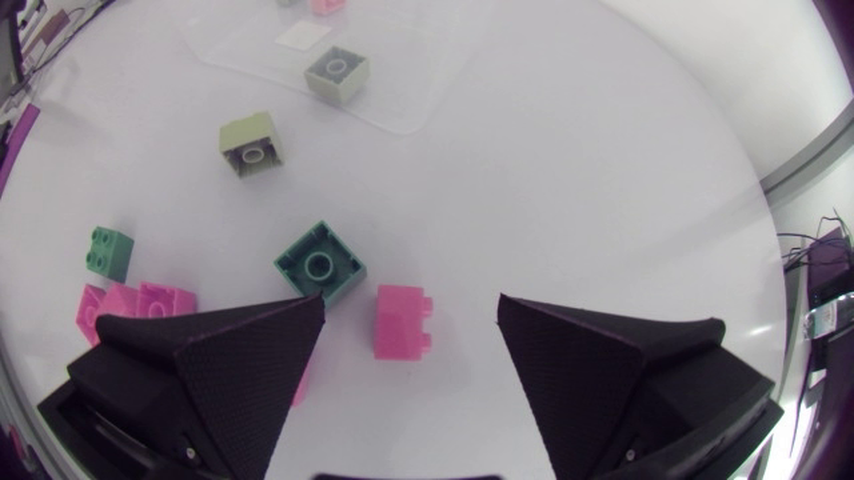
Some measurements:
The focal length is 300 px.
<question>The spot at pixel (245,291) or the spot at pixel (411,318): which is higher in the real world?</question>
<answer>The spot at pixel (411,318)</answer>
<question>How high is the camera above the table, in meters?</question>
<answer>0.155 m</answer>
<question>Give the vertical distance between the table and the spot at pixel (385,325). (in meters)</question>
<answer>0.030 m</answer>
